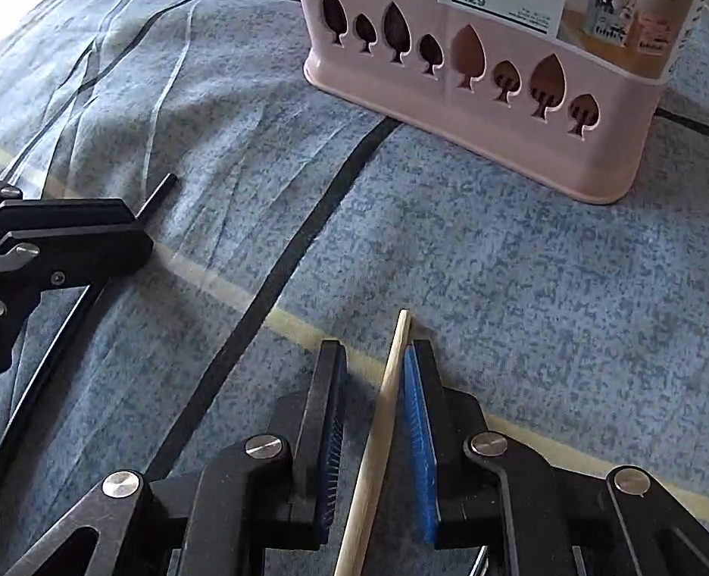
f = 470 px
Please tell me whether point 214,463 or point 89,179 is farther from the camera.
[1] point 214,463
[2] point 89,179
[2]
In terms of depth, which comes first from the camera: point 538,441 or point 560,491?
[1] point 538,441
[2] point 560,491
[2]
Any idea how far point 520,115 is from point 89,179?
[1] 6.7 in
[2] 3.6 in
[1]
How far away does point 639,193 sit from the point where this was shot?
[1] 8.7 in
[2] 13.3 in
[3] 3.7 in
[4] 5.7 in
[4]
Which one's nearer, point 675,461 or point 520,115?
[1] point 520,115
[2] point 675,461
[2]
